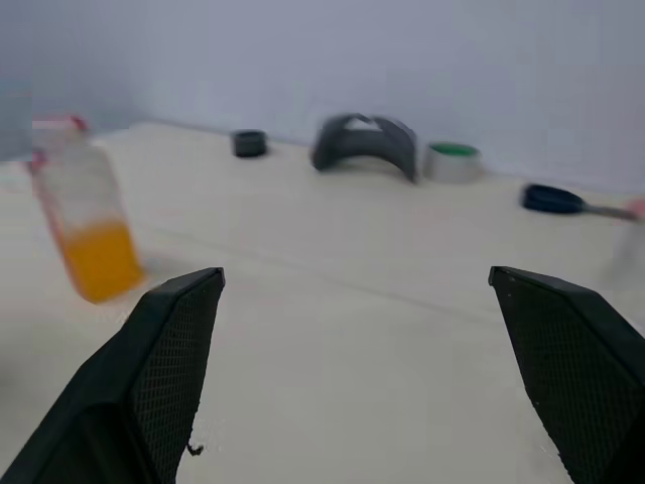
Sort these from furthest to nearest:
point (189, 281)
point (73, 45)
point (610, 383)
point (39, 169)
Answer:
point (73, 45), point (39, 169), point (189, 281), point (610, 383)

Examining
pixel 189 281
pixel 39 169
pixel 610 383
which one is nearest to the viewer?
pixel 610 383

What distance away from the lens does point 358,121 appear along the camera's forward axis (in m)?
0.590

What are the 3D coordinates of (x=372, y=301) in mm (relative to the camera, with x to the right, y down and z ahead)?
(49, 53, 362)

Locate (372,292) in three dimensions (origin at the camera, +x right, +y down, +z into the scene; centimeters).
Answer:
(5.1, 4.6, 37.4)

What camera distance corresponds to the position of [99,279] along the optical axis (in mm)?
348

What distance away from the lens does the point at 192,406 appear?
79 mm

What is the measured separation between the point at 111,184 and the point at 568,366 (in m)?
0.352

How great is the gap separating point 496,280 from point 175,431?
8.0 centimetres

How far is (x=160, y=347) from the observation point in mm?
65

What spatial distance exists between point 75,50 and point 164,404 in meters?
1.063

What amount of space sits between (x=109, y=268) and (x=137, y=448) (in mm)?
332

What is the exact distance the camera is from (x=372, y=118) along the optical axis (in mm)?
579

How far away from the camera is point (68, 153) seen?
12.03 inches

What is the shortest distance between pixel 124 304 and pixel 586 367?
368 mm

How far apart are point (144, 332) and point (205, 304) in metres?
0.023

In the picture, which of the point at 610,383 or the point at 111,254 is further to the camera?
the point at 111,254

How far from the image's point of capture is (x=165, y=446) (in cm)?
6.6

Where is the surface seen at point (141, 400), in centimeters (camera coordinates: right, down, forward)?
(-2.6, 2.3, 5.9)

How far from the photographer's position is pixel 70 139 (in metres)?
0.304

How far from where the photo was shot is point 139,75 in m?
0.841

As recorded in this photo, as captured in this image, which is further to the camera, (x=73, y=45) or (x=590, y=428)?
(x=73, y=45)

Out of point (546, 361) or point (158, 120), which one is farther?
point (158, 120)
